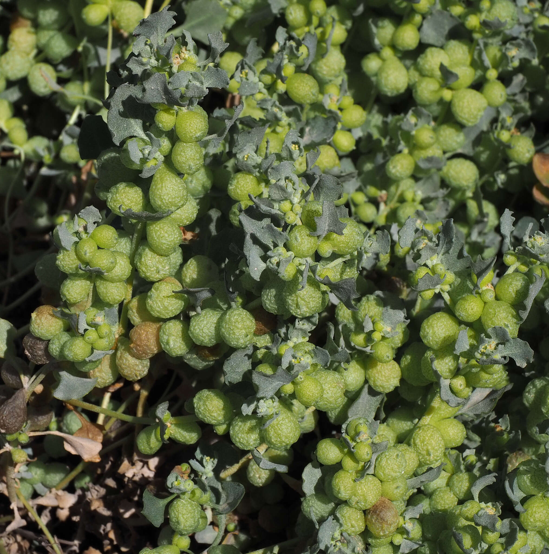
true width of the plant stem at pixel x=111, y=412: 0.001 m
